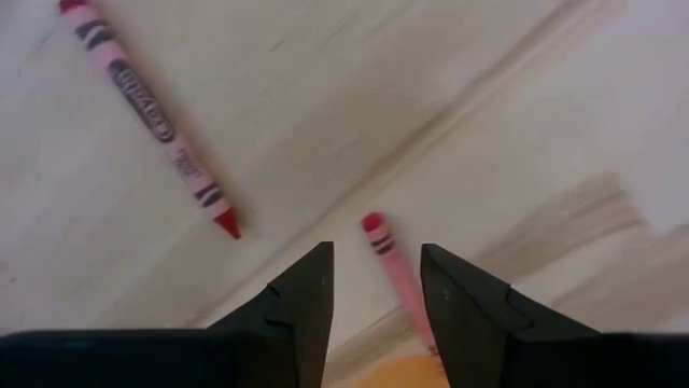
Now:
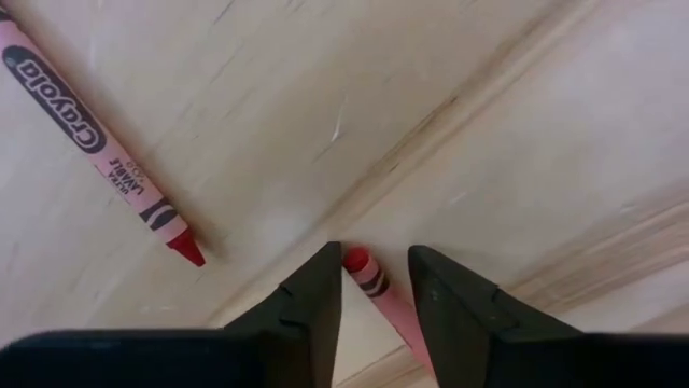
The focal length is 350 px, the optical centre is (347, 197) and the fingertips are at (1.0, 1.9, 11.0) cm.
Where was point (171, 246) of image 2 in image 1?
[216, 221]
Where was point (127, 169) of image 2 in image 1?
[190, 157]
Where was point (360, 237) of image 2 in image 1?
[373, 208]
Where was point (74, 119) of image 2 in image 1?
[156, 115]
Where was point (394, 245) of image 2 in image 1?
[402, 215]
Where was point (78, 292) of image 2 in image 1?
[128, 260]
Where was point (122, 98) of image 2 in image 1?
[189, 100]
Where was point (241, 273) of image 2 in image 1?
[269, 246]
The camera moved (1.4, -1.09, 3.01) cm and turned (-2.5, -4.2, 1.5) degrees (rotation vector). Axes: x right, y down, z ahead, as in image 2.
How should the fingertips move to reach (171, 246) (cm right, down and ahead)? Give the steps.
In image 1: (216, 221)
Lens distortion: small
Corrected for the turn = (216, 221) rotated by (2.5, 4.2, -1.5) degrees = (245, 208)
Parallax in x = 245 - 171 = 74 px
Pixels from centre = 245 - 347 = -102 px
Depth = (focal length × move right - pixels from centre × move ahead) / parallax = (350 × 1.4 - (-102) × 3.01) / 74 = (490 - (-307.02)) / 74 = 797.02 / 74 = 10.8 cm
Right of the camera = (x - centre x) × depth / focal length = (171 - 347) × 10.8 / 350 = -5.4 cm
Down from the camera = (y - centre y) × depth / focal length = (246 - 197) × 10.8 / 350 = 1.5 cm
Offset = (right, down, depth) - fingertips = (-5.4, 1.5, 10.8) - (1.0, 1.9, 11.0) = (-6.4, -0.4, -0.2) cm
Between the fingers? no
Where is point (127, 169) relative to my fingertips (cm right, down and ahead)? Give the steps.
In image 1: (190, 157)
Lens distortion: small
Corrected for the turn = (190, 157) rotated by (2.5, 4.2, -1.5) degrees = (218, 147)
Parallax in x = 218 - 127 = 91 px
Pixels from centre = 218 - 347 = -129 px
Depth = (focal length × move right - pixels from centre × move ahead) / parallax = (350 × 1.4 - (-129) × 3.01) / 91 = (490 - (-388.29)) / 91 = 878.29 / 91 = 9.7 cm
Right of the camera = (x - centre x) × depth / focal length = (127 - 347) × 9.7 / 350 = -6.1 cm
Down from the camera = (y - centre y) × depth / focal length = (169 - 197) × 9.7 / 350 = -0.8 cm
Offset = (right, down, depth) - fingertips = (-6.1, -0.8, 9.7) - (1.0, 1.9, 11.0) = (-7.1, -2.7, -1.3) cm
Between the fingers? no
